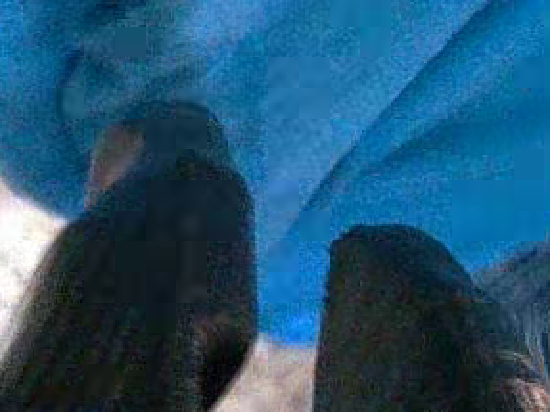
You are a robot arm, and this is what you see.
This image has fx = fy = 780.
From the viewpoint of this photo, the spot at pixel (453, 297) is 3.1 inches away.
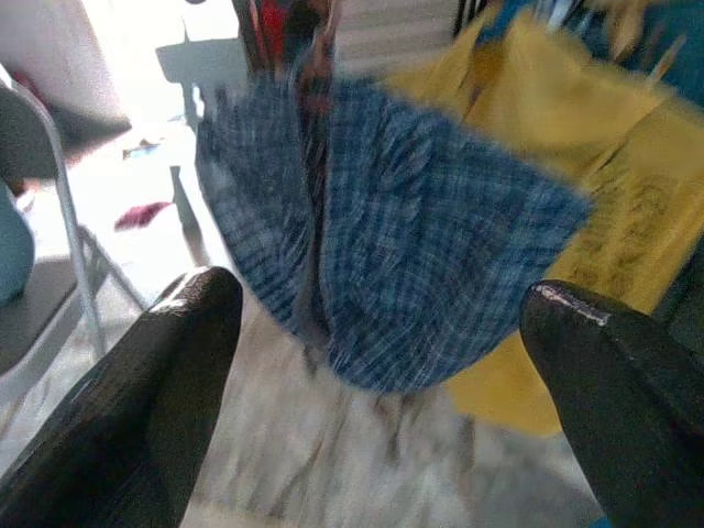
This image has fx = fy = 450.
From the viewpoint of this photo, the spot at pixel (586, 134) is 14.6 inches away.
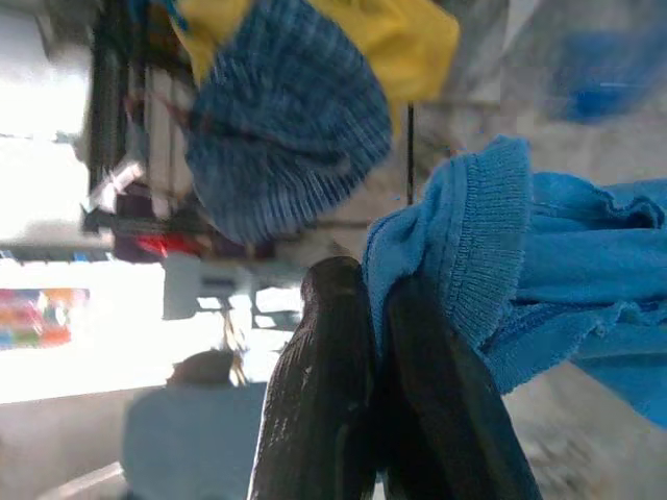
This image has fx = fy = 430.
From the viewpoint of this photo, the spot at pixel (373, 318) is 3.0 inches away.
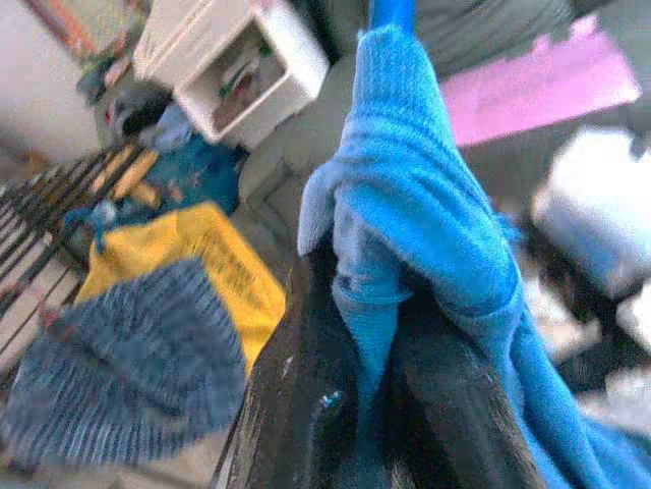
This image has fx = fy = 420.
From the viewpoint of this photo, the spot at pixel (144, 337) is 27.9 inches away.
